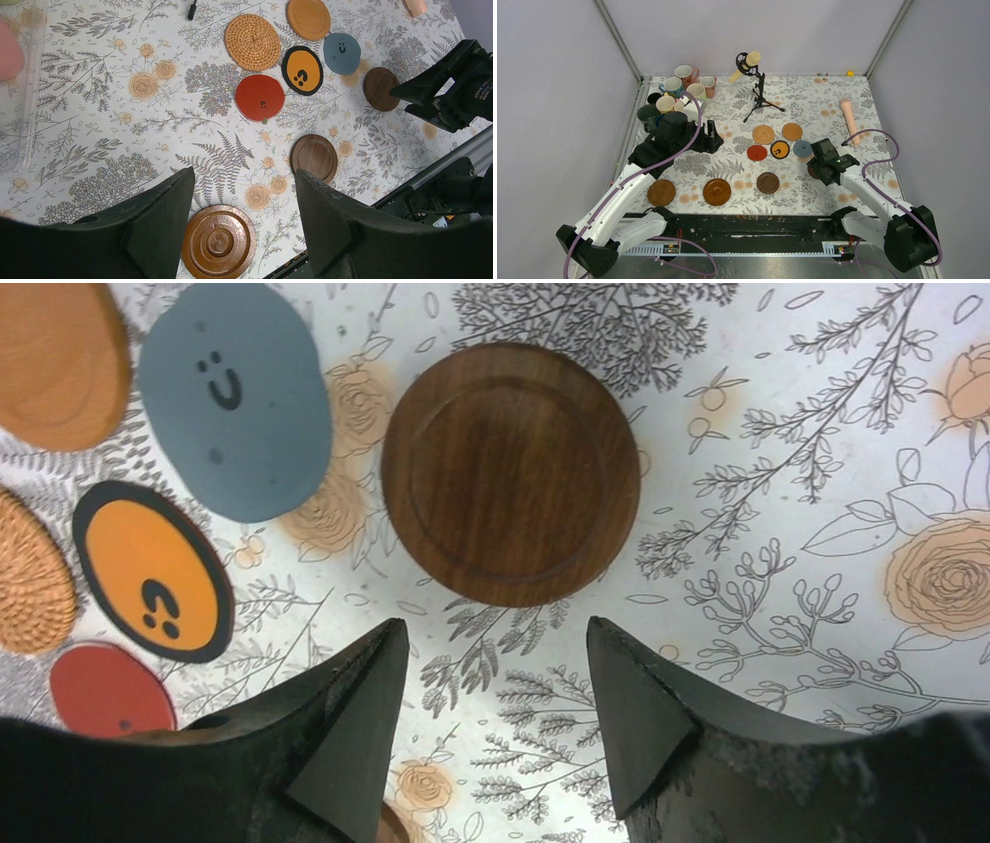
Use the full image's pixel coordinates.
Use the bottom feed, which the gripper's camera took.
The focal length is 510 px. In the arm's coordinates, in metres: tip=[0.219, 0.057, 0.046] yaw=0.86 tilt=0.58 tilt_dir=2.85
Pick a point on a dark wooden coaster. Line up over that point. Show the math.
Dark wooden coaster: at (510, 474)
Spot straight below the gripper: (524, 584)
Offset right in the picture: about -0.005 m
Offset up in the picture: about 0.041 m
Picture right, in the arm's axes = (cos(yaw), sin(yaw)) = (cos(0.86), sin(0.86)) = (0.652, 0.758)
Picture up, in the arm's axes = (-sin(yaw), cos(yaw)) = (-0.758, 0.652)
Move = offset right * picture right + offset up * picture up = -0.005 * (0.652, 0.758) + 0.041 * (-0.758, 0.652) = (-0.034, 0.023) m
Target = tip + move = (0.219, 0.057) + (-0.034, 0.023) = (0.185, 0.080) m
Distance to move = sqrt((-0.034)^2 + 0.023^2) = 0.041 m
Lined up before moving (within 0.02 m)? 0.041 >= 0.02, so no
